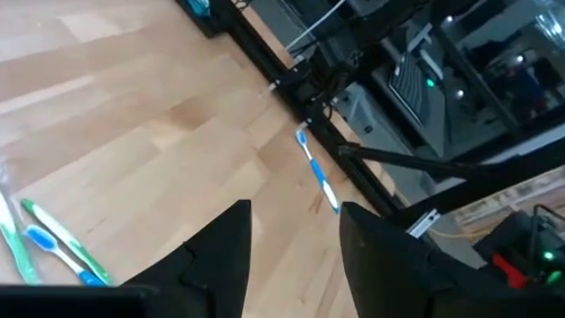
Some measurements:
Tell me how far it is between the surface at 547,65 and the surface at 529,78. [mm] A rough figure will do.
152
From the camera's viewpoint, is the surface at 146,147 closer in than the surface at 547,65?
yes
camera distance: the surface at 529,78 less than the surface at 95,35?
no
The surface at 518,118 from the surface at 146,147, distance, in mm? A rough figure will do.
3614
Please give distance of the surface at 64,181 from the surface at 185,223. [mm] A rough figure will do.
152
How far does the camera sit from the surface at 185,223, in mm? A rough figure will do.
460
